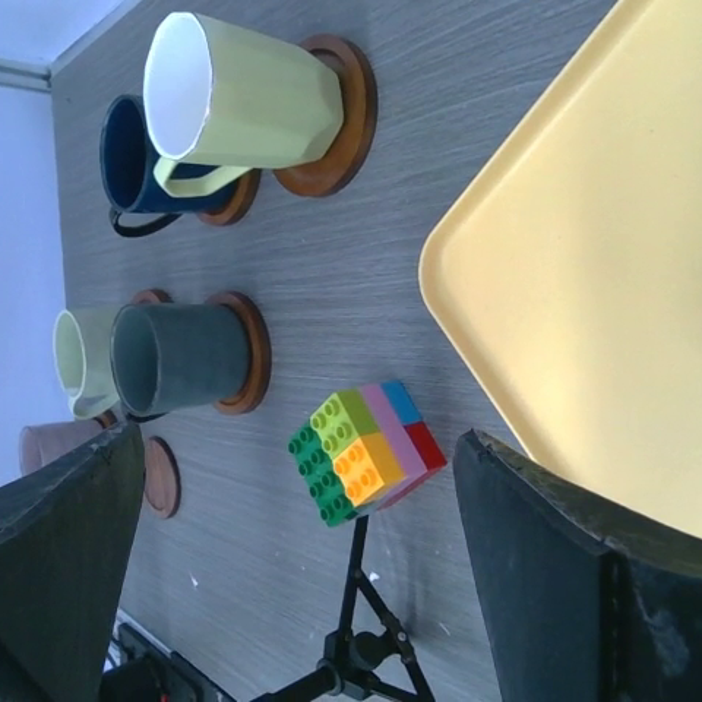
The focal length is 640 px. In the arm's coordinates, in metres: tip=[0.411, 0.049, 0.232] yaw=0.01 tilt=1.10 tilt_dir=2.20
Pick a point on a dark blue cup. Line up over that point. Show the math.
Dark blue cup: pixel (119, 142)
Spot straight below the gripper: (657, 377)
Error right in the picture ≈ -0.388 m
Error up in the picture ≈ 0.172 m
Picture right, in the arm's axes = (cos(yaw), sin(yaw)) = (cos(0.01), sin(0.01)) = (1.000, 0.010)
Picture up, in the arm's axes = (-sin(yaw), cos(yaw)) = (-0.010, 1.000)
Move = error right · picture right + error up · picture up = -0.388 · (1.000, 0.010) + 0.172 · (-0.010, 1.000) = (-0.390, 0.168) m
Target = tip + move = (0.411, 0.049) + (-0.390, 0.168) = (0.021, 0.217) m
Length of the move = √((-0.390)² + 0.168²) = 0.425 m
Lined up before the move (within 0.02 m)? 0.425 ≥ 0.02, so no
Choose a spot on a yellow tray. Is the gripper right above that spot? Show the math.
Yellow tray: pixel (677, 271)
Spot straight below the gripper: (657, 377)
Error right in the picture ≈ 0.007 m
Error up in the picture ≈ 0.048 m
Picture right, in the arm's axes = (cos(yaw), sin(yaw)) = (cos(0.01), sin(0.01)) = (1.000, 0.010)
Picture up, in the arm's axes = (-sin(yaw), cos(yaw)) = (-0.010, 1.000)
Move = error right · picture right + error up · picture up = 0.007 · (1.000, 0.010) + 0.048 · (-0.010, 1.000) = (0.007, 0.048) m
Target = tip + move = (0.411, 0.049) + (0.007, 0.048) = (0.418, 0.097) m
Length of the move = √(0.007² + 0.048²) = 0.049 m
Lined up (within 0.02 m)? 0.049 ≥ 0.02, so no
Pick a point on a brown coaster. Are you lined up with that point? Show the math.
Brown coaster: pixel (321, 176)
Spot straight below the gripper: (657, 377)
Error right in the picture ≈ -0.220 m
Error up in the picture ≈ 0.126 m
Picture right, in the arm's axes = (cos(yaw), sin(yaw)) = (cos(0.01), sin(0.01)) = (1.000, 0.010)
Picture up, in the arm's axes = (-sin(yaw), cos(yaw)) = (-0.010, 1.000)
Move = error right · picture right + error up · picture up = -0.220 · (1.000, 0.010) + 0.126 · (-0.010, 1.000) = (-0.221, 0.124) m
Target = tip + move = (0.411, 0.049) + (-0.221, 0.124) = (0.190, 0.173) m
Length of the move = √((-0.221)² + 0.124²) = 0.253 m
Lined up (within 0.02 m)? 0.253 ≥ 0.02, so no
